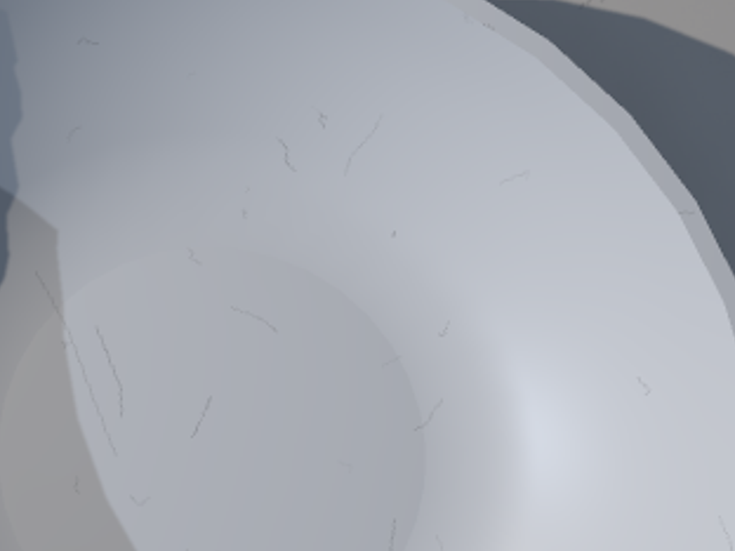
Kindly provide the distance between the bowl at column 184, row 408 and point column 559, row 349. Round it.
From the bowl at column 184, row 408 to point column 559, row 349 it is 0.07 m.
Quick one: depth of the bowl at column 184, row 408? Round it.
Seen from the camera, the bowl at column 184, row 408 lies at a depth of 0.22 m.
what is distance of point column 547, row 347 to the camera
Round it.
From the lens, point column 547, row 347 is about 0.21 m away.
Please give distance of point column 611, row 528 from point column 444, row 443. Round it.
distance from point column 611, row 528 to point column 444, row 443 is roughly 0.03 m
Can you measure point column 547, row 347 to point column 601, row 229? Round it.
Point column 601, row 229 lies at a distance from point column 547, row 347 of about 0.03 m.
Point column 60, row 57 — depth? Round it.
From the lens, point column 60, row 57 is about 0.19 m away.
